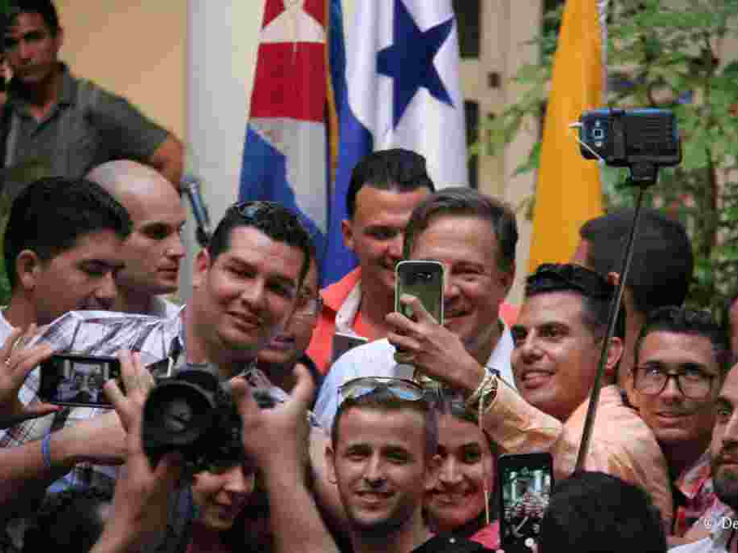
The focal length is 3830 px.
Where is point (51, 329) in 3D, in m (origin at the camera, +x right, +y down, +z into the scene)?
(-0.90, 0.15, 10.91)

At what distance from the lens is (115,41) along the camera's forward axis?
20.1 m

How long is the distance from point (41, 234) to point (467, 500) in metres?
1.84

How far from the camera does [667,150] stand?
9.98 m

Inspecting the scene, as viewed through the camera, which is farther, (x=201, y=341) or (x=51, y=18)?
(x=51, y=18)

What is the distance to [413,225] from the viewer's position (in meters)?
12.1

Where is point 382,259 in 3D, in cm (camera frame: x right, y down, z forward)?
(5, -6, 1293)

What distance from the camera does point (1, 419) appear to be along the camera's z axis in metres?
10.0

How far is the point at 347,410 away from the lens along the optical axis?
413 inches

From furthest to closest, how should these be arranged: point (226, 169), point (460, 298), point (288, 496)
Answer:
point (226, 169) → point (460, 298) → point (288, 496)

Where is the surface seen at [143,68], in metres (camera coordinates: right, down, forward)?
(-1.19, -1.10, 20.25)

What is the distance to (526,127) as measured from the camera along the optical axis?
17.7 metres

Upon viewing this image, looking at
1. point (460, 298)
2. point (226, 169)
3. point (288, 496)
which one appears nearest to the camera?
point (288, 496)

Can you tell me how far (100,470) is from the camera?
1045 centimetres

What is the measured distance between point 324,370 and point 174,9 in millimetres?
7090

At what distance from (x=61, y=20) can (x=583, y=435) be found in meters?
10.4

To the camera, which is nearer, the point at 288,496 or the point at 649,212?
the point at 288,496

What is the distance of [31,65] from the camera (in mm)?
15721

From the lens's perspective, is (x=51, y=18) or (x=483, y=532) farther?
(x=51, y=18)

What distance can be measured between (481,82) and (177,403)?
1318 cm

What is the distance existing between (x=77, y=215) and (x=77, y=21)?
8007 mm

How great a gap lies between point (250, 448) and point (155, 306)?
4.08 m

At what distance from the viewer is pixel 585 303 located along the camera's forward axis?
12.0 metres
